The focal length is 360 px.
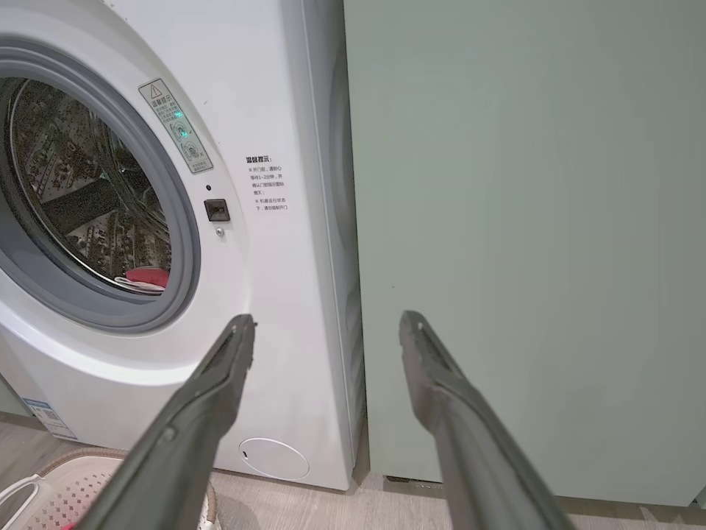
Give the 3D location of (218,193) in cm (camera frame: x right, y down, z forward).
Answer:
(-12.7, -6.7, 33.0)

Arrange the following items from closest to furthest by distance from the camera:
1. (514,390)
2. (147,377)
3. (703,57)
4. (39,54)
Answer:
(703,57) → (39,54) → (514,390) → (147,377)

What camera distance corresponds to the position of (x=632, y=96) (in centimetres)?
23.7

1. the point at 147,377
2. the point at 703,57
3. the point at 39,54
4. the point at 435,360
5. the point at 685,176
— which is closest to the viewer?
the point at 435,360

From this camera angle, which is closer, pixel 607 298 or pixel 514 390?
pixel 607 298

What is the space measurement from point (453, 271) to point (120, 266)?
50.5 cm

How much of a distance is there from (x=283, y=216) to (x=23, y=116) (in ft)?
1.22

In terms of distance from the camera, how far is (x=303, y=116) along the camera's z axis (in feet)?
0.88

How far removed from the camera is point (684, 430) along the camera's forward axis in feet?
1.27

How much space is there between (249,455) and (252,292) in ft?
1.05

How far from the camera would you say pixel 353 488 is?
575 mm

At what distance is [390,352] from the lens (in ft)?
1.25

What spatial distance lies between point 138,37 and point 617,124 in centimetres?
34.9

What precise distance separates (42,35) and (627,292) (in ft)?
1.79

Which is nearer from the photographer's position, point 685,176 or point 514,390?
point 685,176

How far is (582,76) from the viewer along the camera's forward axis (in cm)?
23.4

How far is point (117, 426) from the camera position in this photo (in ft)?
1.84

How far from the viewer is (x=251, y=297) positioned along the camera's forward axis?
1.196 ft

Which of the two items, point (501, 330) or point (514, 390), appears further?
point (514, 390)

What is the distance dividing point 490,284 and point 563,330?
0.282 feet

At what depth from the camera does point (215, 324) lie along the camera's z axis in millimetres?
422

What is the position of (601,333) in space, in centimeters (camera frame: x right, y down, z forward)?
(22.6, 6.2, 33.6)

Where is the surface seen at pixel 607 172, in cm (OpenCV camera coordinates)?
(18.1, -6.6, 26.4)
